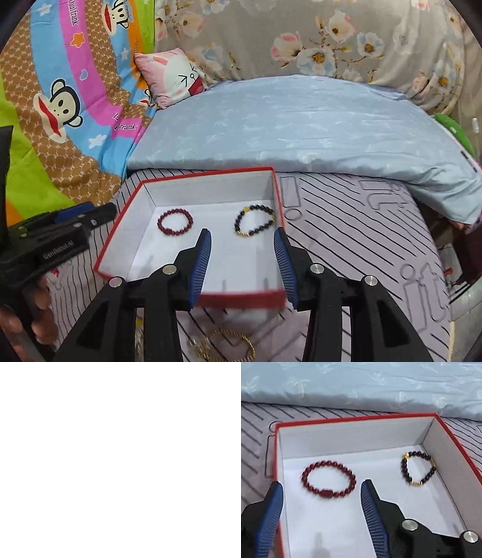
Q1. If you measured from the camera, would the red box at (x=472, y=468) or the spot at (x=476, y=463) be closer?
[1] the red box at (x=472, y=468)
[2] the spot at (x=476, y=463)
A1. [1] the red box at (x=472, y=468)

Q2. Tell me: the spot at (x=328, y=511) or the spot at (x=303, y=371), which is nearer the camera?
[1] the spot at (x=303, y=371)
[2] the spot at (x=328, y=511)
A2. [2] the spot at (x=328, y=511)

Q3. Need depth of the spot at (x=338, y=538) from the camera.
[1] 5.7 inches
[2] 21.5 inches
[3] 8.8 inches
[4] 13.8 inches
A3. [3] 8.8 inches

Q4. In terms of distance from the camera, by what margin does the spot at (x=343, y=371) exceed the spot at (x=413, y=493)?
[1] 1.9 inches
[2] 4.2 inches
A4. [2] 4.2 inches

Q5. How much distance separates the camera from the spot at (x=363, y=397)?
[1] 13.7 inches
[2] 7.3 inches
A5. [1] 13.7 inches

